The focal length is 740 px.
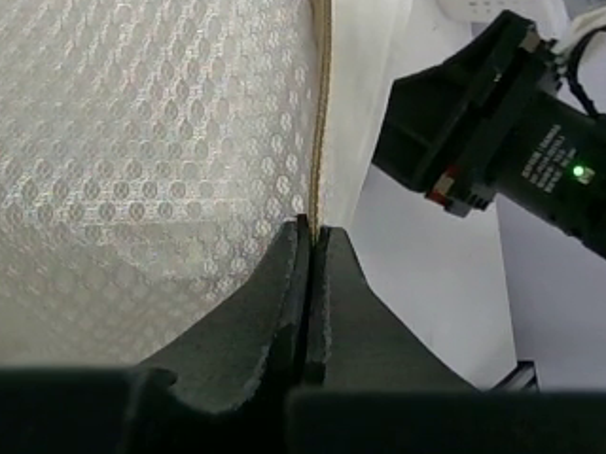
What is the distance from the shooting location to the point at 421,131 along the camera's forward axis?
366 millimetres

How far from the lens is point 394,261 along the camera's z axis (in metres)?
0.523

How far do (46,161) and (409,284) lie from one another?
0.414 metres

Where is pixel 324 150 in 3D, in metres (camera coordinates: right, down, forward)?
(0.005, -0.017, 0.165)

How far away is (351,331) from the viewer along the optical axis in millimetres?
91

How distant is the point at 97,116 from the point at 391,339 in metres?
0.094

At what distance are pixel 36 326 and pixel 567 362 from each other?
0.720m

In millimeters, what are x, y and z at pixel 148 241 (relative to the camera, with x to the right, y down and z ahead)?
(-32, 3, 156)

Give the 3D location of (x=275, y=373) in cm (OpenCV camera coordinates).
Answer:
(-0.3, 1.5, 7.9)

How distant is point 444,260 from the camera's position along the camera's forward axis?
61.0cm

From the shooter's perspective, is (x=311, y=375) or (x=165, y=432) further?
(x=311, y=375)

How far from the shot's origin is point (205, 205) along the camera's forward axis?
157 millimetres

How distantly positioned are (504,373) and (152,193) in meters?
0.633

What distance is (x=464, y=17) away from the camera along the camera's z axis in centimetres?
68.3

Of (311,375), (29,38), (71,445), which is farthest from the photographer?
(29,38)

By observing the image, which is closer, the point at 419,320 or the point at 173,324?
the point at 173,324

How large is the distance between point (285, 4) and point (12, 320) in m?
0.093

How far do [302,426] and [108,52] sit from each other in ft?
0.450

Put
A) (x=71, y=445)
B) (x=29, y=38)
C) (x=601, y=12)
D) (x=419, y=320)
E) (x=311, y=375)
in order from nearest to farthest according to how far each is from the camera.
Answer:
(x=71, y=445) < (x=311, y=375) < (x=29, y=38) < (x=601, y=12) < (x=419, y=320)

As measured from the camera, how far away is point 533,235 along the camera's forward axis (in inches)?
31.28

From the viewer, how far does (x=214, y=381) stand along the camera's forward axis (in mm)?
76

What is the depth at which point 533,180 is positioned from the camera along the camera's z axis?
1.136 ft

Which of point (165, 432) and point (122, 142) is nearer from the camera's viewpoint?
point (165, 432)
